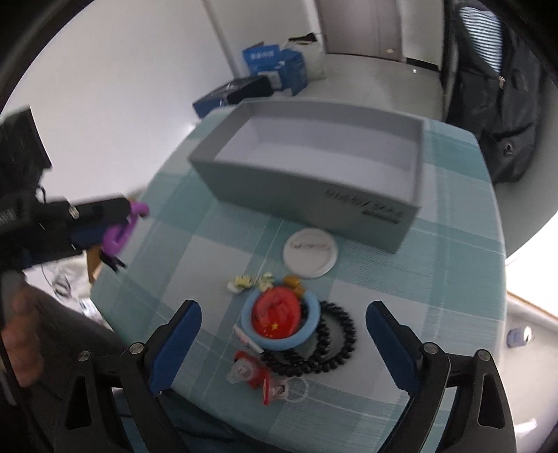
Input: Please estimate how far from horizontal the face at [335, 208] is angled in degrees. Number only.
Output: 89
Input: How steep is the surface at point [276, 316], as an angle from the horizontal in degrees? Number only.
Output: 21
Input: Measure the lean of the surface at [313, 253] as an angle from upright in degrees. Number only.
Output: 87
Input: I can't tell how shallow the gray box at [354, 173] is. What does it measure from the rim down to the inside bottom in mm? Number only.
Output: 59
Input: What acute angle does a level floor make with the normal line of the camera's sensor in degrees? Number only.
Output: 56
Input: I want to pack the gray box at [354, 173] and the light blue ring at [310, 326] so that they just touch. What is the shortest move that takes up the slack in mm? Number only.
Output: 50
